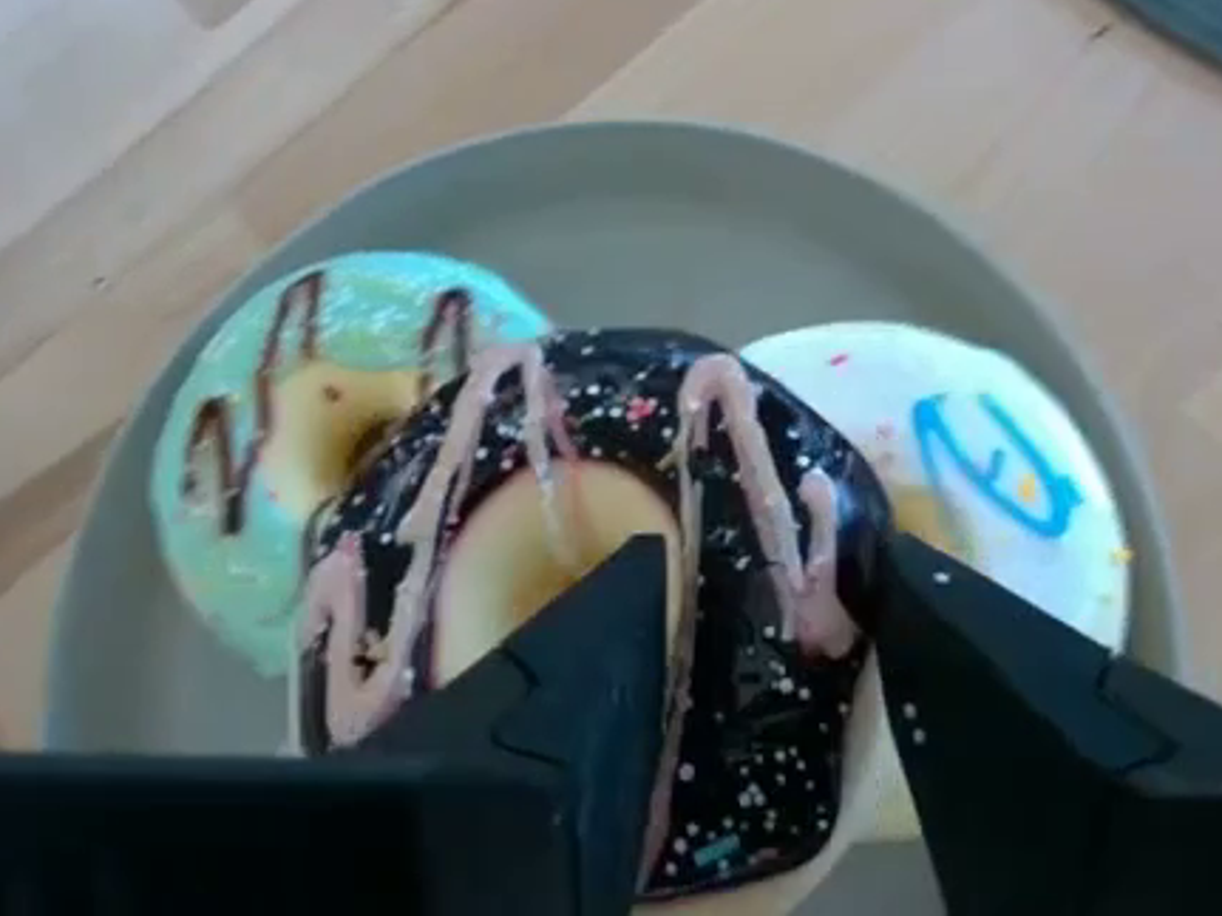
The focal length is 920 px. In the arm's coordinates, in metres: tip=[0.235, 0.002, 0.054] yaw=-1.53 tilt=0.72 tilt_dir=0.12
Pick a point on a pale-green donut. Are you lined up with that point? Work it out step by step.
Pale-green donut: at (284, 421)
Where the gripper would land, going straight down: (742, 577)
Offset right in the image: about -0.079 m
Offset up in the image: about 0.036 m
Image right, in the arm's axes = (cos(yaw), sin(yaw)) = (cos(-1.53), sin(-1.53)) = (0.041, -0.999)
Image up, in the arm's axes = (-sin(yaw), cos(yaw)) = (0.999, 0.041)
Move = offset right * image right + offset up * image up = -0.079 * (0.041, -0.999) + 0.036 * (0.999, 0.041) = (0.033, 0.080) m
Target = tip + move = (0.235, 0.002) + (0.033, 0.080) = (0.268, 0.082) m
Distance to move = sqrt(0.033^2 + 0.080^2) = 0.087 m
Lined up (within 0.02 m)? 0.087 >= 0.02, so no
